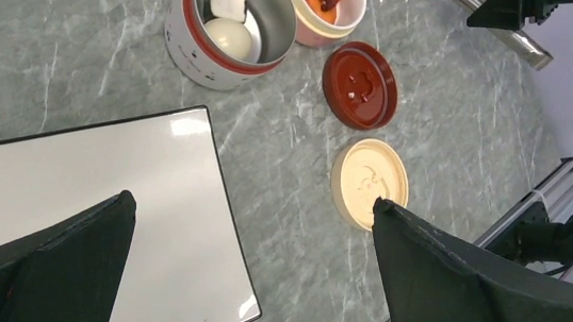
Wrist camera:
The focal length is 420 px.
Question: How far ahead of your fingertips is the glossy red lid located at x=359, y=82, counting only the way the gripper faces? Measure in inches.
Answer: 13.7

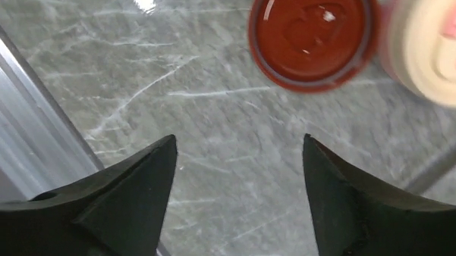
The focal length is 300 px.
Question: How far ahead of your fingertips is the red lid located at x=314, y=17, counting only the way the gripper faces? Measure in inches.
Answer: 6.0

